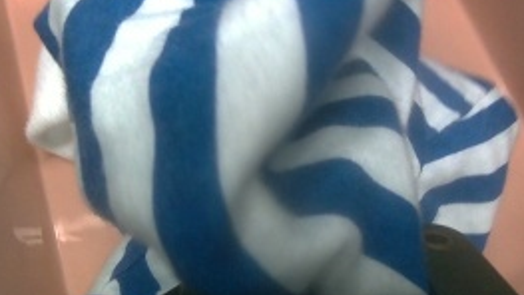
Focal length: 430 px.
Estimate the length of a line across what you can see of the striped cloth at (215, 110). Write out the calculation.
Actual span ≈ 16.6 cm
Edge pixels: (34, 110), (513, 110)
Span in pixels = 513 − 34 = 479 px
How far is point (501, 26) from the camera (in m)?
0.15
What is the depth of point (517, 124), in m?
0.15
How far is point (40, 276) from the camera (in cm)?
14.1
